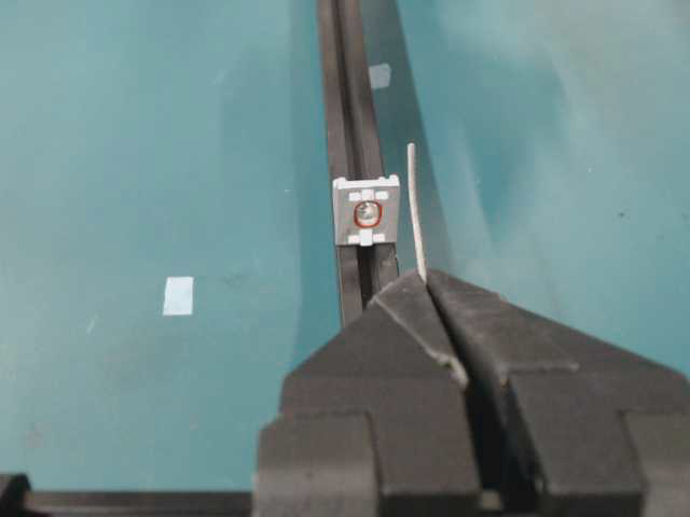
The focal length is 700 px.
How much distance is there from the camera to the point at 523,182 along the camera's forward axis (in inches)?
12.13

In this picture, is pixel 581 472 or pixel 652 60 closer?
pixel 581 472

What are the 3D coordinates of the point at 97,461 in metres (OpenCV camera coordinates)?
(-0.079, 0.062, 0.226)

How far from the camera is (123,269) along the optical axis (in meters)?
0.276

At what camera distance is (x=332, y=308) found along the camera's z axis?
0.264m

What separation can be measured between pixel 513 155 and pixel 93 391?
20.5cm

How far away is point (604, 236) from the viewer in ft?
0.945

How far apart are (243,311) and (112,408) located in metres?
0.058

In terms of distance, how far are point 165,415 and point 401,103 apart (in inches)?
7.51

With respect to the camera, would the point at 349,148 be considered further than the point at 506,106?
No

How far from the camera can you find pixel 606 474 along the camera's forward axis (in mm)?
71

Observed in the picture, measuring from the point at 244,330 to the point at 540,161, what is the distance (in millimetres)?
157

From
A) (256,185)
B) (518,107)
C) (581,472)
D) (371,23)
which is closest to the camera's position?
(581,472)

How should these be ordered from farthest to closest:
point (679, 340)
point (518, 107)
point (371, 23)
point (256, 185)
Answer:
point (371, 23), point (518, 107), point (256, 185), point (679, 340)

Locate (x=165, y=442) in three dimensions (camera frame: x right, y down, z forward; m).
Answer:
(-0.058, 0.057, 0.231)

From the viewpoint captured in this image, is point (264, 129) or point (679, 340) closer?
point (679, 340)

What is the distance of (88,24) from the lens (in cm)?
38.6

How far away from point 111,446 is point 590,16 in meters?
0.335

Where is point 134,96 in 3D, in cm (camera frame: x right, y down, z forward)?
(-10.2, -8.5, 34.6)

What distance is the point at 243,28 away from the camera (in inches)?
15.09

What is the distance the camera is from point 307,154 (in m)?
0.319

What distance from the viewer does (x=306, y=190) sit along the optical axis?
0.304 m

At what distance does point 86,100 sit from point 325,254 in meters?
0.154
